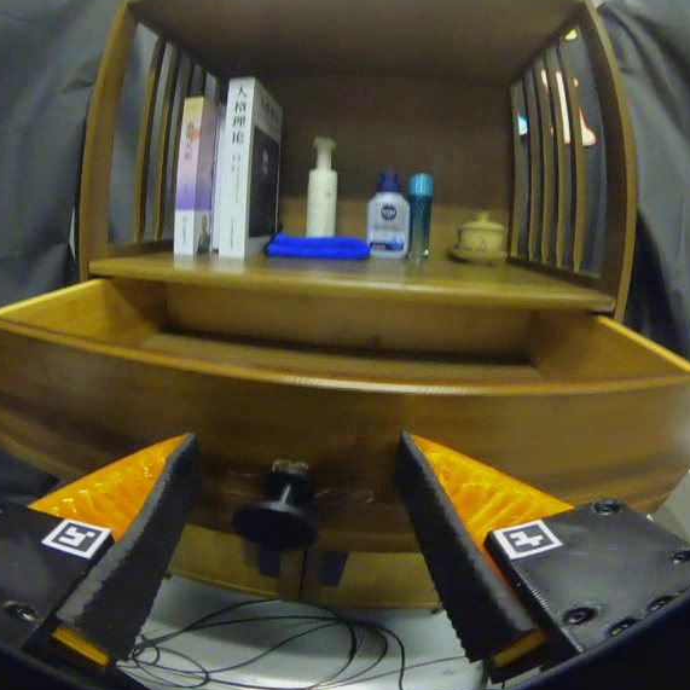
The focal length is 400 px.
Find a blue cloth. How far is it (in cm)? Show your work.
Pixel: (290, 248)
Edge pixels: (269, 244), (368, 249)
Span in pixels = sqrt((368 - 269)**2 + (249 - 244)**2) = 99 px
True span ~ 13.0 cm
Distance = focal length * true span / span in pixels = 400 * 13.0 / 99 = 52.5 cm
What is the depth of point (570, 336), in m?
0.328
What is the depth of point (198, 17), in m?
0.396
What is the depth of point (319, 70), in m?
0.604
